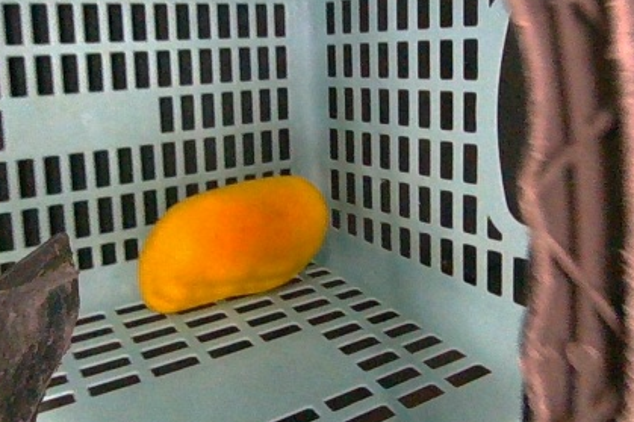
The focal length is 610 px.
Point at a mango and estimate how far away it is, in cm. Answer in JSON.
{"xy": [239, 239], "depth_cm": 34.4}
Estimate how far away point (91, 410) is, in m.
0.266
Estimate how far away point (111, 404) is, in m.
0.270
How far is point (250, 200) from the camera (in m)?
0.352
